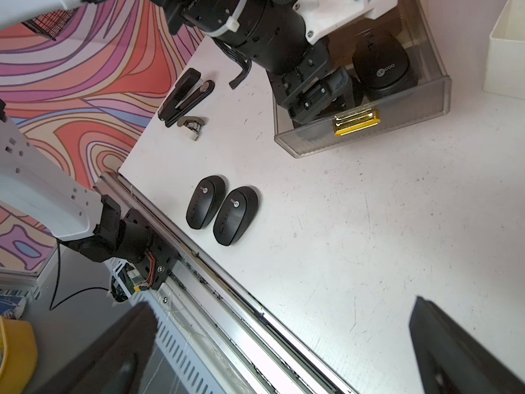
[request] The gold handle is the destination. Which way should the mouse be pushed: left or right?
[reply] right
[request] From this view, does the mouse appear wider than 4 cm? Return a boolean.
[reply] True
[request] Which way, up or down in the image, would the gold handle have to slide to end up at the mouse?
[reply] down
